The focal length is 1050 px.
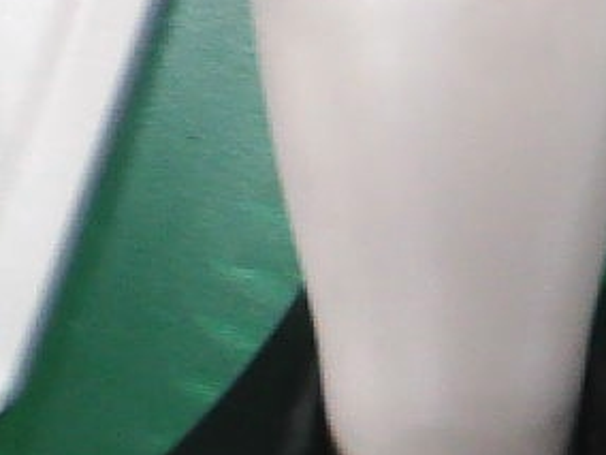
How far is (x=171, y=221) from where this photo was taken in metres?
0.347

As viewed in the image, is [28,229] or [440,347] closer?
[440,347]

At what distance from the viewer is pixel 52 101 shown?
0.351 metres

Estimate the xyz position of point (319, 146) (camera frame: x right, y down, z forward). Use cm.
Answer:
(0.1, -0.7, 8.8)

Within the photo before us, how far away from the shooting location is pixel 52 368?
0.362m

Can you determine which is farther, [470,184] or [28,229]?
[28,229]

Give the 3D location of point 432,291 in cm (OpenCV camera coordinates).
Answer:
(1.1, 0.5, 8.8)

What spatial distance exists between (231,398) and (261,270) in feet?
0.811

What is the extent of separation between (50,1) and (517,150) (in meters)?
0.291

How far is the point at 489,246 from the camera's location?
8.6 cm

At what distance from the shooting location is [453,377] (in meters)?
0.090

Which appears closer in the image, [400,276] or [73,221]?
[400,276]

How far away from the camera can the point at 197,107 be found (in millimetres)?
342

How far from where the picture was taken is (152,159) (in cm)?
34.7

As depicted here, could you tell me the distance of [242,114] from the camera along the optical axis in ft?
1.110

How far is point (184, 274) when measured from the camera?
34.8 cm

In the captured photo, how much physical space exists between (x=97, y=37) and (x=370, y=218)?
0.276 metres

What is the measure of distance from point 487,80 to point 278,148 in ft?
0.071

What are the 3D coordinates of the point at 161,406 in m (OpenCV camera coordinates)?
(-0.044, 0.056, 0.354)
